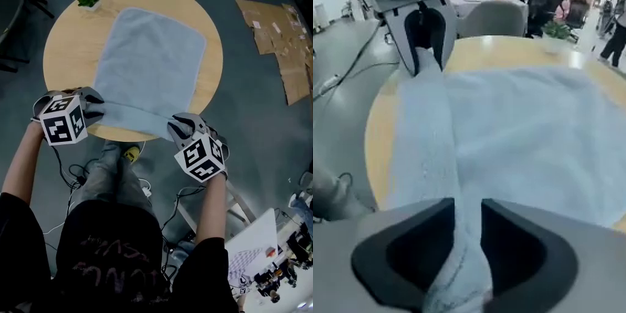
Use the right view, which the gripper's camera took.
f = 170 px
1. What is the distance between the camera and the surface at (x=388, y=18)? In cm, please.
16.3 centimeters
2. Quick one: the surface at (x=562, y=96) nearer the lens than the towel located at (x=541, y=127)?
no
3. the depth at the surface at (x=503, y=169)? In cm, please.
18.7 centimeters
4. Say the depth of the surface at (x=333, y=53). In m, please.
1.925 meters
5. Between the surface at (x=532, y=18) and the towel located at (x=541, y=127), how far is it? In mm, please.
2117 millimeters
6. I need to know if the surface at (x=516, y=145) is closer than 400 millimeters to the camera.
yes
